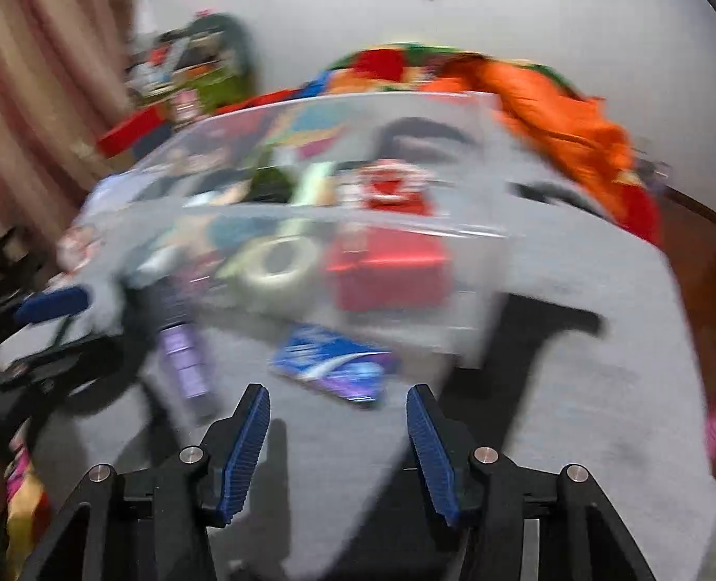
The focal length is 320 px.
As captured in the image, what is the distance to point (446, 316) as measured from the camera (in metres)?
0.114

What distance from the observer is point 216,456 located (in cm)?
6.8

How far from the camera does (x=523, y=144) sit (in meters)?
0.337

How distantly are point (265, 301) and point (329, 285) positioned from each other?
4.5 centimetres

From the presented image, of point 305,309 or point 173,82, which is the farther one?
point 173,82

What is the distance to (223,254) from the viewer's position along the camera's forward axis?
13.0 centimetres

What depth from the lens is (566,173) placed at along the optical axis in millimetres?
314

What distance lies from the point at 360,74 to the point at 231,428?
0.814m

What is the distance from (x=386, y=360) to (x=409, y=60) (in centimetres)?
82.3

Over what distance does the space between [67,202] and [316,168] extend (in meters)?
1.885

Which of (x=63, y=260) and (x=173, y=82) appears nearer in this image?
(x=63, y=260)

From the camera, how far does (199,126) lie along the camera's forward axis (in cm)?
24.9

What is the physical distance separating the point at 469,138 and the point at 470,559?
0.750ft

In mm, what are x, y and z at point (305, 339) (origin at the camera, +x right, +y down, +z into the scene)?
(-24, 22, 143)

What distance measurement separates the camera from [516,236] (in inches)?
6.80

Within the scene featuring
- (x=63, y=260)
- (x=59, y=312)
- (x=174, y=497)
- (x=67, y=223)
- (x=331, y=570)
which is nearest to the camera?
(x=174, y=497)

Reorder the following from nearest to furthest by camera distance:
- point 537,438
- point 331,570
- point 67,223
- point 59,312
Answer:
point 331,570 < point 537,438 < point 59,312 < point 67,223

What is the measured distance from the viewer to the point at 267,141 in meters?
0.249

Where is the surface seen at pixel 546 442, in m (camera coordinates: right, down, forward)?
(0.078, 0.059, 0.104)

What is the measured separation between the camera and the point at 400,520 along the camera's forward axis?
0.302ft

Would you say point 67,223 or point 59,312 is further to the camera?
point 67,223

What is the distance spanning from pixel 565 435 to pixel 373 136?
0.222 metres

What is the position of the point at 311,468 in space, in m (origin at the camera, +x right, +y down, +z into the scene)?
(-0.017, 0.067, 0.109)
